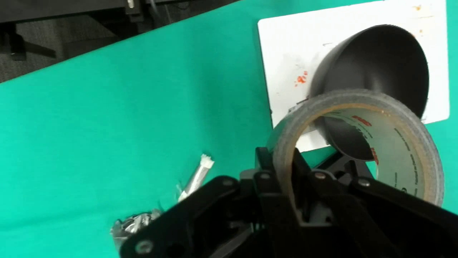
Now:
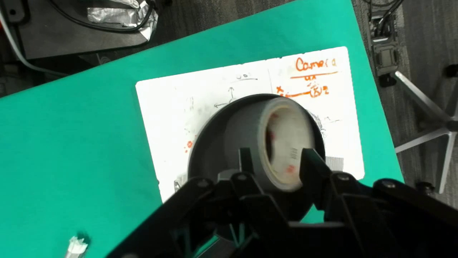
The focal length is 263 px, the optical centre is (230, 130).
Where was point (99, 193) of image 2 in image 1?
[222, 119]
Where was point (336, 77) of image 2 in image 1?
[432, 21]
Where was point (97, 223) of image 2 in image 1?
[220, 145]
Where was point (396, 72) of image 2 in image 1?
hidden
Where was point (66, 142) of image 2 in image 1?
[198, 73]
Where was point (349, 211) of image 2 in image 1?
on the gripper
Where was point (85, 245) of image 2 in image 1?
[212, 161]
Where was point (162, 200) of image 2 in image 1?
[273, 127]
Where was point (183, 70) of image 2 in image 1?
[296, 10]
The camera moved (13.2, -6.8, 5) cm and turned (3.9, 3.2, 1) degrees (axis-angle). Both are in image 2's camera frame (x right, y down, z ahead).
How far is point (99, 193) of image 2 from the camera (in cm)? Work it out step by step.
Same point in image 1: (222, 119)
Lens distortion: small
Without the rotation = (222, 119) rotated by (-3.9, -3.2, -1) degrees = (207, 137)
Shift in x = 207 − 99 = 108 px
Pixels from centre = 207 − 230 = -23 px
Depth = (focal length × move right − pixels from centre × move ahead) ÷ shift = (263 × 13.2 − (-23) × 5) ÷ 108 = (3471.6 − (-115)) ÷ 108 = 3586.6 ÷ 108 = 33.2 cm
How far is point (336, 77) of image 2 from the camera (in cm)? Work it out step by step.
Same point in image 1: (432, 21)
Lens distortion: small
Without the rotation = (432, 21) rotated by (-3.9, -3.2, -1) degrees = (403, 42)
Shift in x = 403 − 336 = 67 px
Pixels from centre = 403 − 230 = 173 px
Depth = (focal length × move right − pixels from centre × move ahead) ÷ shift = (263 × 13.2 − 173 × 5) ÷ 67 = (3471.6 − 865) ÷ 67 = 2606.6 ÷ 67 = 38.9 cm
